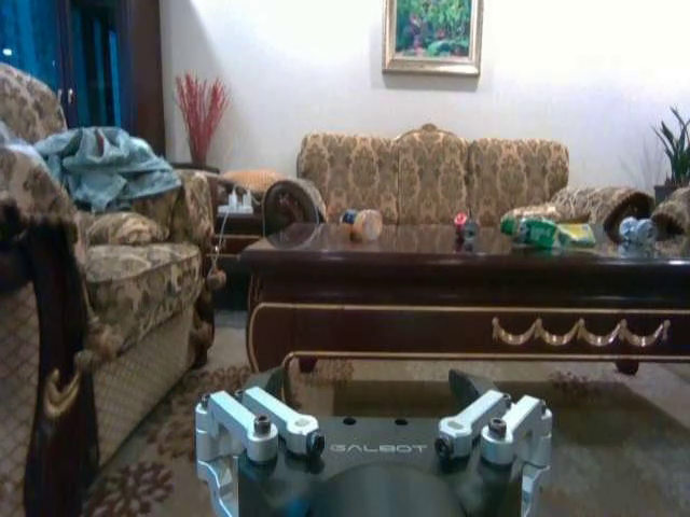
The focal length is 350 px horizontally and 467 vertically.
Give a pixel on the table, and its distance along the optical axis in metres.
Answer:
(431, 323), 0.869 metres

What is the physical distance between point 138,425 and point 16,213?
73.0 cm

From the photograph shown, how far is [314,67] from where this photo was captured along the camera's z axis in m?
2.811

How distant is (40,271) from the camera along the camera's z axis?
73.4cm

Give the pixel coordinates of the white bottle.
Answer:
(364, 224)

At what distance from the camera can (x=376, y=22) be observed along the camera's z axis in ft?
9.145

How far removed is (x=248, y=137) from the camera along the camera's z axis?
2848 millimetres

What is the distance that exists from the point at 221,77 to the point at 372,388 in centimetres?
230.6

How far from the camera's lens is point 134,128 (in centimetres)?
244.8

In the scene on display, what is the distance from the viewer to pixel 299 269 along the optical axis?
83.1 cm

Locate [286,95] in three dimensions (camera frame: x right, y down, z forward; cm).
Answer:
(-51.3, -100.3, 282.6)

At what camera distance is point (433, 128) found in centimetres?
274.5

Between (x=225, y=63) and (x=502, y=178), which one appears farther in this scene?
(x=225, y=63)

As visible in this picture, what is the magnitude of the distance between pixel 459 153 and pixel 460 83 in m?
0.532

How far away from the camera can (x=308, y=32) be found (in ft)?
9.137

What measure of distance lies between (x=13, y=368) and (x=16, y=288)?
141 mm

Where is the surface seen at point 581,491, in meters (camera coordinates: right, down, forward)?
(0.654, 0.490, 0.976)

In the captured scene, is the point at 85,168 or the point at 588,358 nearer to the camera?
the point at 588,358

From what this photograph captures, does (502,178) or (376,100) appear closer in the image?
(502,178)
